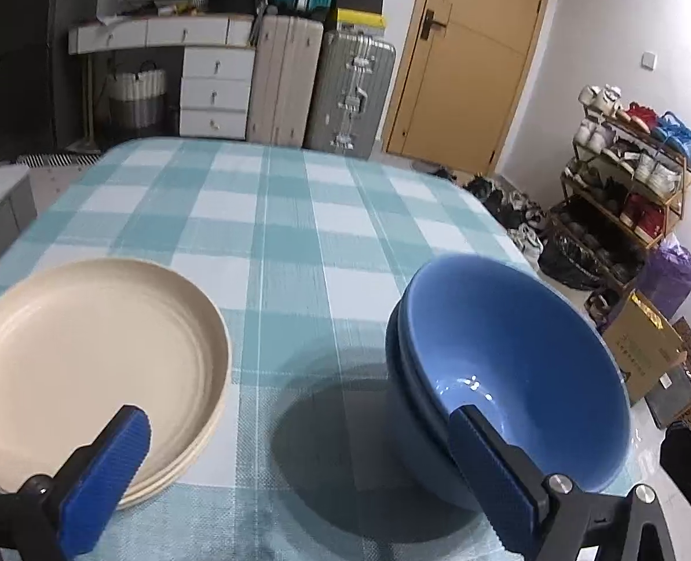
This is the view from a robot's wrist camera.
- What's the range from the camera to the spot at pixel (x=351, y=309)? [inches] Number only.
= 12.5
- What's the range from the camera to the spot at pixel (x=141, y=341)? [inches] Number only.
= 8.4
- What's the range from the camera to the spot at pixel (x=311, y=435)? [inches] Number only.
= 8.3
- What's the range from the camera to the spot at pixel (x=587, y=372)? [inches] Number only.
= 8.1
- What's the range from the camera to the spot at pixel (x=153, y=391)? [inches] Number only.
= 7.5
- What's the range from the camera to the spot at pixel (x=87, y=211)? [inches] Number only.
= 13.3
